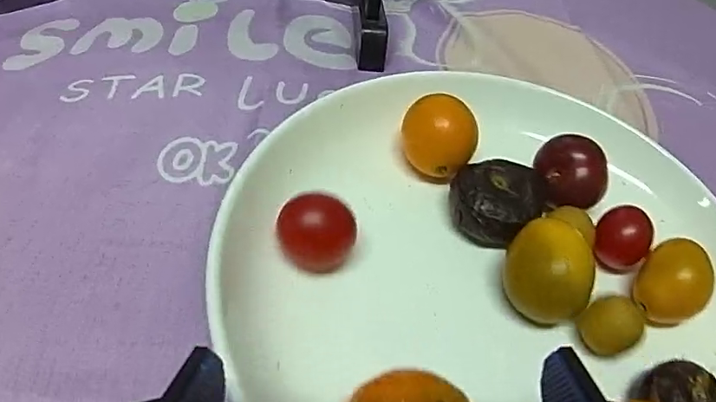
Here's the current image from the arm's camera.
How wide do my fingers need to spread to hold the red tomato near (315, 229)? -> 0.030 meters
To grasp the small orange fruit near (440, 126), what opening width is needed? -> 0.038 meters
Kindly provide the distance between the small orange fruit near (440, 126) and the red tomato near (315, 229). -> 0.084 meters
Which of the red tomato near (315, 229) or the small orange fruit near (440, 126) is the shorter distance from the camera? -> the red tomato
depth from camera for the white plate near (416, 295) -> 0.217 meters
